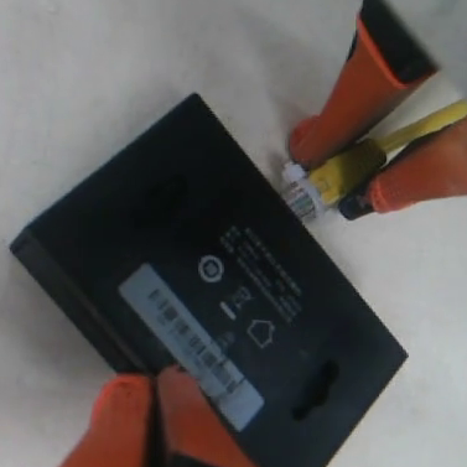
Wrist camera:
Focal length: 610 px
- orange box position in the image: not visible
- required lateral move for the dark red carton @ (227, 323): no dark red carton visible
- the black network box @ (213, 291) gripper-relative location (mm; use signs: + is right and down and forward): +12, -18, +17
